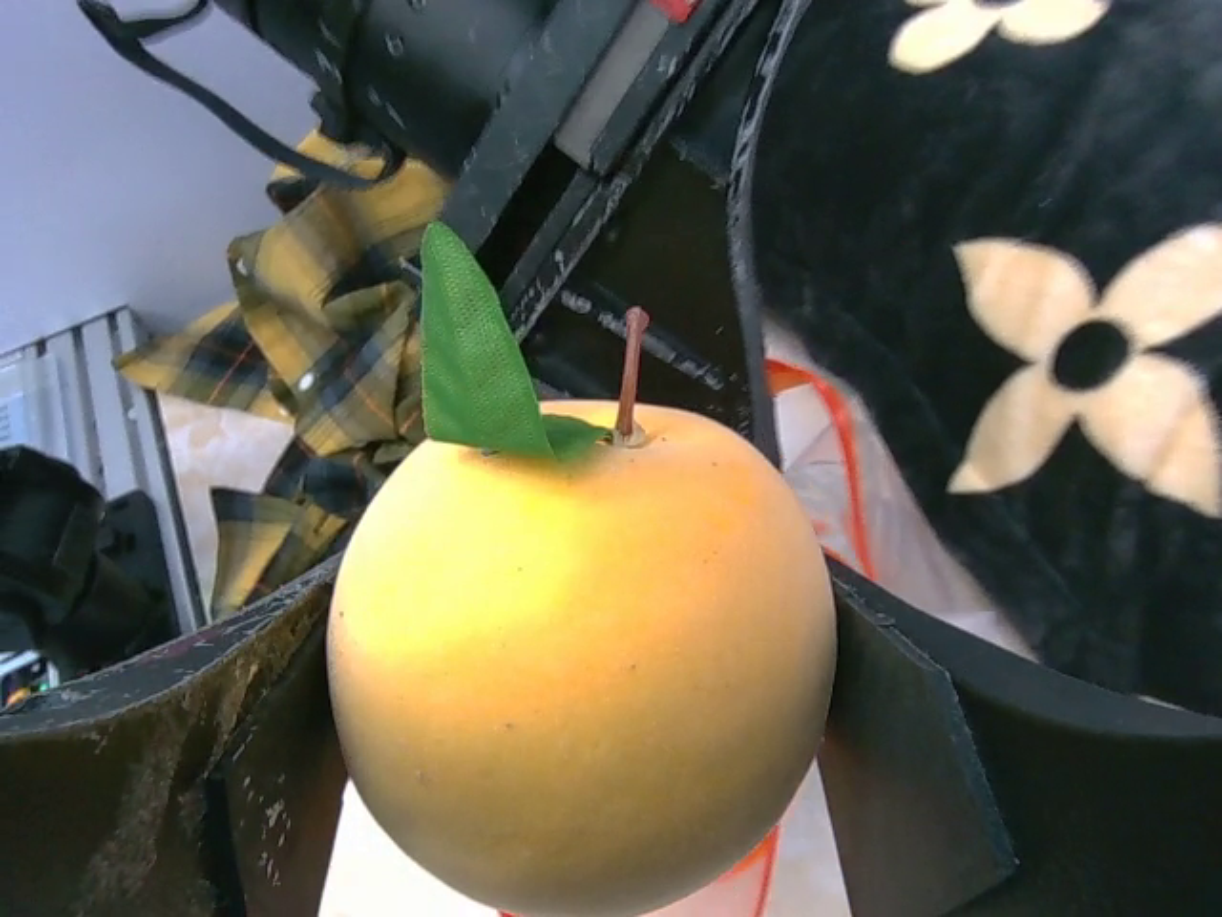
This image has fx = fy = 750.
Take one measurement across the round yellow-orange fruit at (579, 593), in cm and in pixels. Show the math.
True size ≈ 7.2 cm
Endpoints: (354, 536), (833, 658)
Apparent size = √((833 - 354)² + (658 - 536)²) = 494 px
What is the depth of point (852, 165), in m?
0.408
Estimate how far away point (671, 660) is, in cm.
9.2
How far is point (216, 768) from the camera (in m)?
0.083
